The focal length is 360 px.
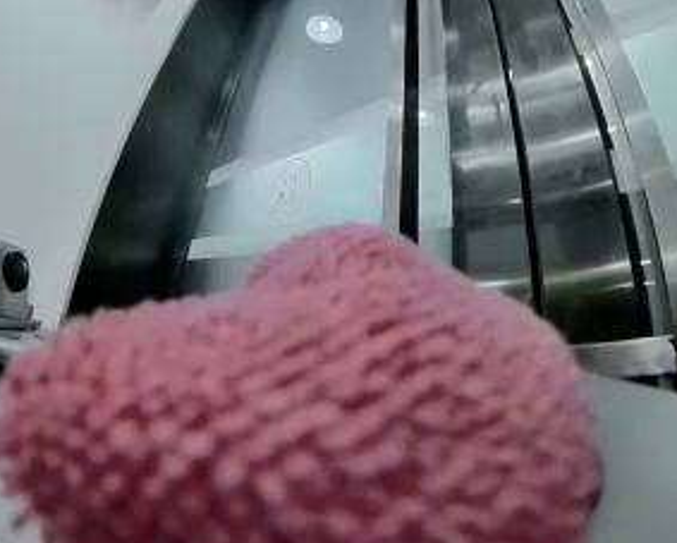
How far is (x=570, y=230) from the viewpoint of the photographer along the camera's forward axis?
12.41 inches

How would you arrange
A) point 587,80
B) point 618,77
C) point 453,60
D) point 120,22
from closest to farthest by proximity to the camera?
point 618,77, point 587,80, point 453,60, point 120,22

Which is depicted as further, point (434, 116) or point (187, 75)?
point (187, 75)

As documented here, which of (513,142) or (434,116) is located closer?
(513,142)

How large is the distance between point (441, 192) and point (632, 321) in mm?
257

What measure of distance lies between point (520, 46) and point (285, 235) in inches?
19.29

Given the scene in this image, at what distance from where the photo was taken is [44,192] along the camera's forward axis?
2.904 m

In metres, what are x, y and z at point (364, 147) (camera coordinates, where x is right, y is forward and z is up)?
(0.041, 0.558, 0.198)

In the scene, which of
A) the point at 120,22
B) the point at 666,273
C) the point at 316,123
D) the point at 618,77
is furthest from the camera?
the point at 120,22

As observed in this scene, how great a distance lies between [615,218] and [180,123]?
1.078 m

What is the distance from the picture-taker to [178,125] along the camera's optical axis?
966 millimetres

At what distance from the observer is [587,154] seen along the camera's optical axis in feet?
1.015

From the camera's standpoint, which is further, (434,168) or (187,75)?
(187,75)

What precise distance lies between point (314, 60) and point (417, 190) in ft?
1.776

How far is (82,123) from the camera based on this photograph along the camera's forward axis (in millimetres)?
3074

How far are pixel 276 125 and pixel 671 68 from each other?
2.439ft

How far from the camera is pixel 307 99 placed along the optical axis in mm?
714

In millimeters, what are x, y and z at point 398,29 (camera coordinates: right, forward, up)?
(80, 420, 333)

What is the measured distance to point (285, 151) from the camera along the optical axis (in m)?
0.717

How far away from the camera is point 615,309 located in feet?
0.913

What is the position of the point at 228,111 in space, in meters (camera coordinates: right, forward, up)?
(-0.341, 0.987, 0.458)

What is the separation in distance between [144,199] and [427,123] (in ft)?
2.578

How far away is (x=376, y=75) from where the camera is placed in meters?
0.576
